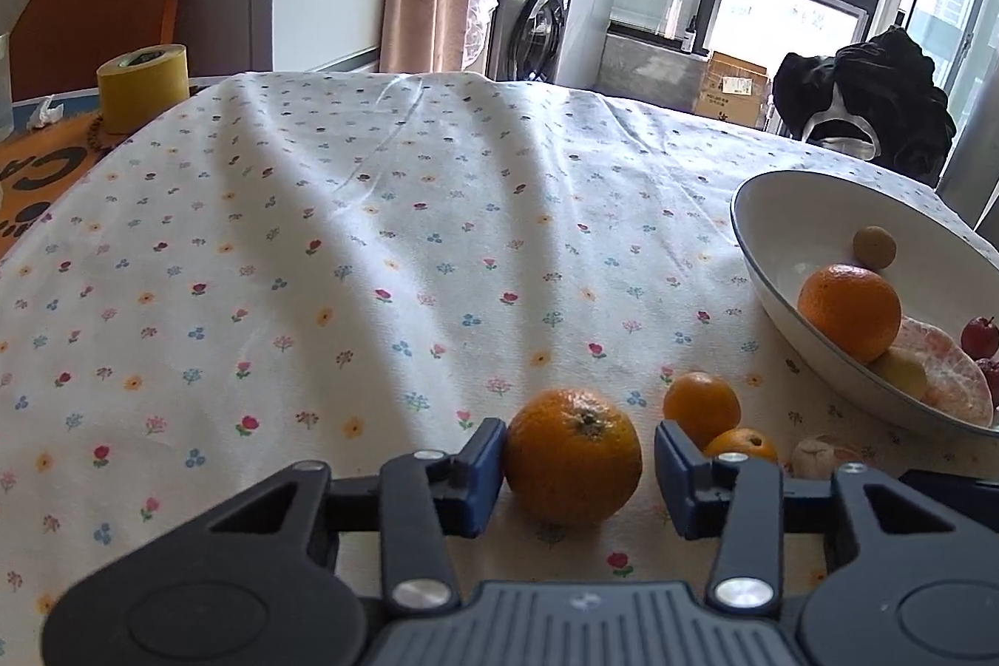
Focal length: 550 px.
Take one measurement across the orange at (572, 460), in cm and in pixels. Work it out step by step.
Real size ~ 3.7 cm
Opposite edges: (572, 389), (572, 524)
Apparent size = 524 - 389 = 135 px
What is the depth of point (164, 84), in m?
0.302
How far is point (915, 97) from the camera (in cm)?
99.8
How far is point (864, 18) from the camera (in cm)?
219.2
